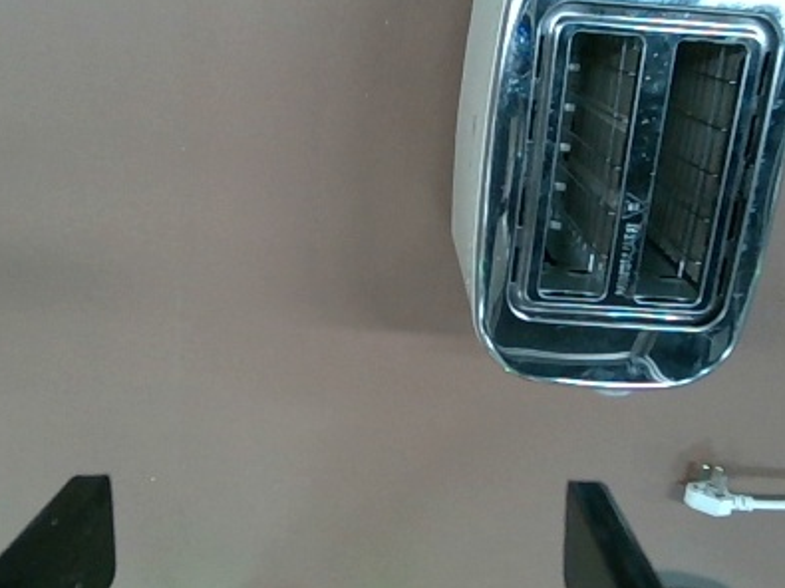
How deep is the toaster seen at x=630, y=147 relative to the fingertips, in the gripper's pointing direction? 0.230 meters
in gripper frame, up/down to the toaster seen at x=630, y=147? Up 0.069 meters
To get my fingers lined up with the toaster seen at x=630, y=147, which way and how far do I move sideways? Right 0.131 meters
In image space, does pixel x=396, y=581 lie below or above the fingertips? Below
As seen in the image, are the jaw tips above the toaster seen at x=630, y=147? No
